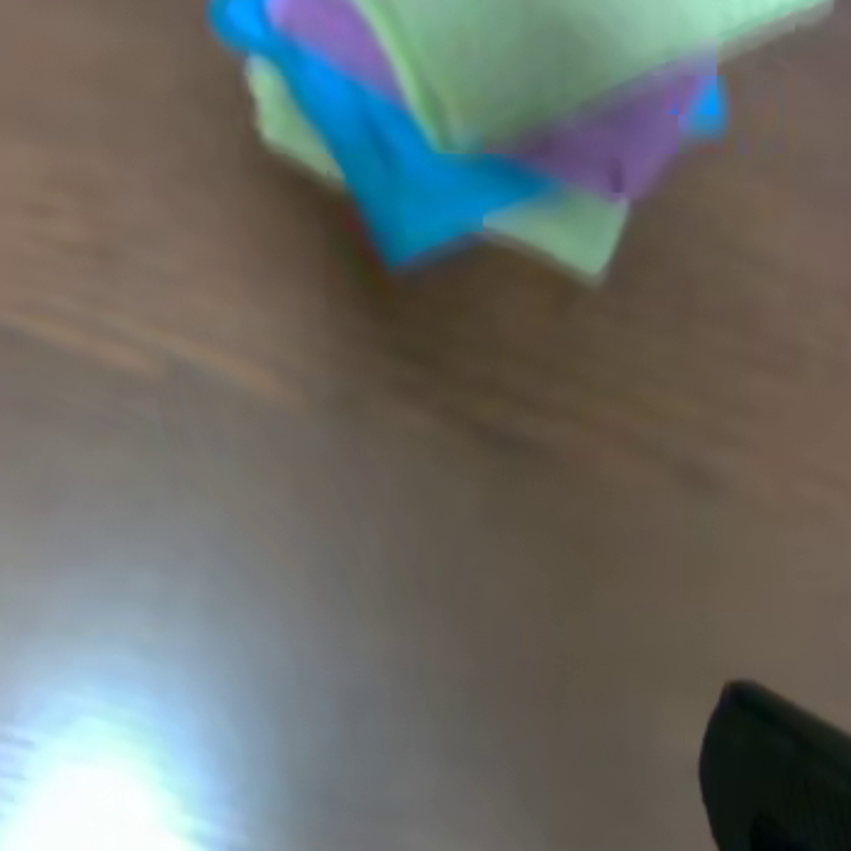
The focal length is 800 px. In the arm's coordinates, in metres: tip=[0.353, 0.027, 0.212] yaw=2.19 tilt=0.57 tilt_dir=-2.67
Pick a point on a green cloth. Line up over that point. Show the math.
Green cloth: pixel (566, 225)
Spot straight below the gripper: (275, 584)
Gap right in the image ≈ 0.114 m
Gap up in the image ≈ 0.145 m
Image right, in the arm's axes = (cos(yaw), sin(yaw)) = (cos(2.19), sin(2.19)) = (-0.580, 0.814)
Image up, in the arm's axes = (-sin(yaw), cos(yaw)) = (-0.814, -0.580)
Move = gap right * image right + gap up * image up = 0.114 * (-0.580, 0.814) + 0.145 * (-0.814, -0.580) = (-0.184, 0.009) m
Target = tip + move = (0.353, 0.027) + (-0.184, 0.009) = (0.169, 0.036) m
Length of the move = sqrt((-0.184)^2 + 0.009^2) = 0.184 m
Lined up before moving (within 0.02 m)? 0.184 >= 0.02, so no
